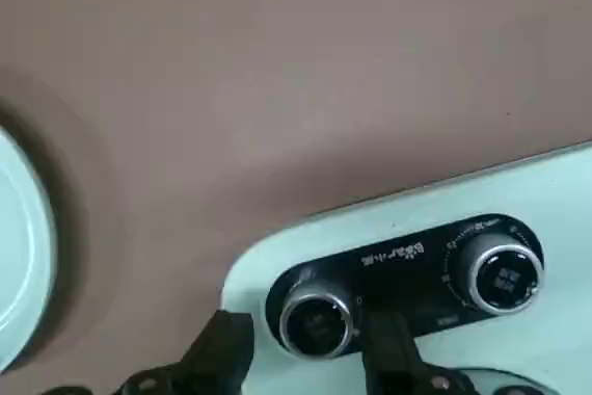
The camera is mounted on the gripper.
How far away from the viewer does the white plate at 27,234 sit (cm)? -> approximately 24.3 cm
